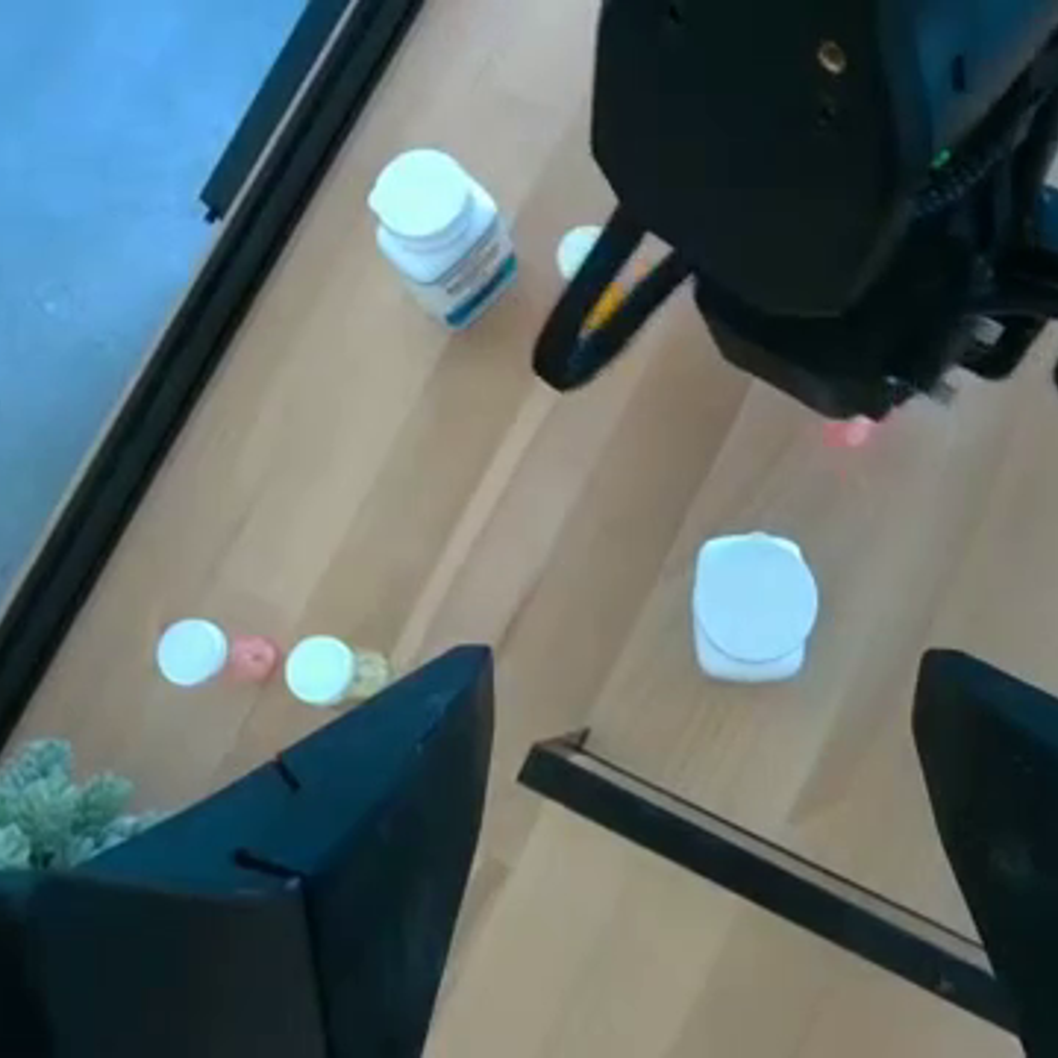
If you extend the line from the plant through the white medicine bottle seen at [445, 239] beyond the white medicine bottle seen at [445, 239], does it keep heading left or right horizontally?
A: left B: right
B: right
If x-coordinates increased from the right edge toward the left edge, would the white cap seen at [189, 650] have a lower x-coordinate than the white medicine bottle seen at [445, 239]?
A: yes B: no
B: no
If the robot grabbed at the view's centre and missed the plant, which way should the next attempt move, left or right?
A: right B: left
B: left
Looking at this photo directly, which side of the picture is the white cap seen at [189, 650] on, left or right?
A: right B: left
B: left
